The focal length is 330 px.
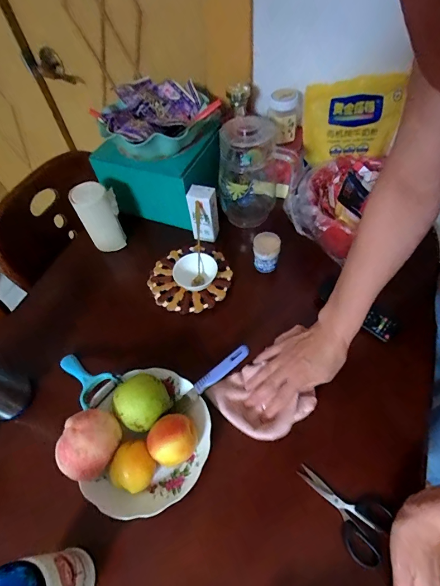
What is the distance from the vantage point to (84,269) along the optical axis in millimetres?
756

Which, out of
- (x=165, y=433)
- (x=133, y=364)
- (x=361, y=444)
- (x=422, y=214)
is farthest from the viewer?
(x=133, y=364)

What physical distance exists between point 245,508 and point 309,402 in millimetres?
174

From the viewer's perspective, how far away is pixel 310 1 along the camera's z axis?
0.619m

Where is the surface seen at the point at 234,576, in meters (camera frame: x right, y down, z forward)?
(0.019, 0.360, 0.419)

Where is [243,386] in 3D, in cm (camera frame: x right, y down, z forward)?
(3.9, 15.4, 54.1)

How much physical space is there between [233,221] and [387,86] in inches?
15.24

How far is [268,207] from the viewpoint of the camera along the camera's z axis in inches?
29.05

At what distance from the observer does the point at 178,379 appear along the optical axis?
1.730 feet

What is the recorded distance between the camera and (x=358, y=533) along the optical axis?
430 mm

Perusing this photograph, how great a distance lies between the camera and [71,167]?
88.0 cm

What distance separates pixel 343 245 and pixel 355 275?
0.208 m

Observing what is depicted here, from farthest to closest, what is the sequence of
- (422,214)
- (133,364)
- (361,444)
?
(133,364)
(361,444)
(422,214)

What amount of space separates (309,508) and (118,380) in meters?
0.332

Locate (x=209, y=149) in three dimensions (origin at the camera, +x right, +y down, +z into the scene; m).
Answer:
(-0.022, -0.310, 0.709)

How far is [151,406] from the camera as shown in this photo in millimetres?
462

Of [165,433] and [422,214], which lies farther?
[165,433]

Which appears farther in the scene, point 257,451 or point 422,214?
point 257,451

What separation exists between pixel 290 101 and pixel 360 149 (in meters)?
0.177

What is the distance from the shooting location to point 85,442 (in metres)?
0.414

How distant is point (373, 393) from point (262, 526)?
0.252 meters

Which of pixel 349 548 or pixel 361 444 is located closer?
pixel 349 548

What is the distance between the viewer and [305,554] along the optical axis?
16.86 inches
